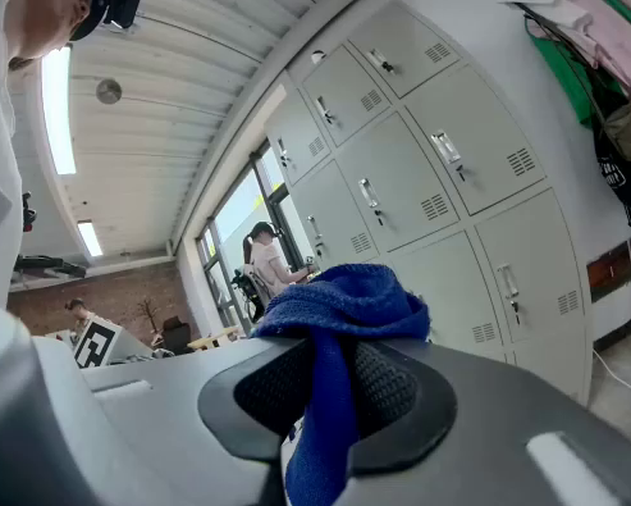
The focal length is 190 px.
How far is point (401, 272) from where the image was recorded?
627 mm

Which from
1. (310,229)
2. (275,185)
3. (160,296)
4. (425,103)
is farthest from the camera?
(160,296)

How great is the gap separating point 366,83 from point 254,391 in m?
0.851

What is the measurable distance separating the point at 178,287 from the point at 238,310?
219.4 cm

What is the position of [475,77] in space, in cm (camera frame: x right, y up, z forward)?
(47.5, 51.2, 32.1)

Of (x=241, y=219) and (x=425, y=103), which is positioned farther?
(x=241, y=219)

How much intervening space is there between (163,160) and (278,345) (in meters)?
2.832

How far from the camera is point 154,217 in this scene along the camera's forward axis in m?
2.843

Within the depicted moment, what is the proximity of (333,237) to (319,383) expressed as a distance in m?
0.701

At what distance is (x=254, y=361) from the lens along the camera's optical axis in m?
0.071

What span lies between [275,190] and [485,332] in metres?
1.950

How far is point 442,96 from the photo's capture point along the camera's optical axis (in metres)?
0.405

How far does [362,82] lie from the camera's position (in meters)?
0.546

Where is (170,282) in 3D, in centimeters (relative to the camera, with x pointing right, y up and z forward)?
(-332.7, -74.7, 395.6)

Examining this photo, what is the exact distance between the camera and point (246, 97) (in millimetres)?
1461

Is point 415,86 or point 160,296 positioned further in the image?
point 160,296

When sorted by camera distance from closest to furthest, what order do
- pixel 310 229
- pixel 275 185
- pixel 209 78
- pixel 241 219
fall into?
pixel 310 229
pixel 209 78
pixel 275 185
pixel 241 219

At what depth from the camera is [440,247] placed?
0.528 meters

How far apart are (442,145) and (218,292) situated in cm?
405.6

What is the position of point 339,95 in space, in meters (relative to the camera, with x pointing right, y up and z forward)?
(0.089, 0.628, 0.618)

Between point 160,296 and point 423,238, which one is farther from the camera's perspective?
point 160,296

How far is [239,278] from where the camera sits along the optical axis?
1.580m

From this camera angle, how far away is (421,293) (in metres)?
0.593
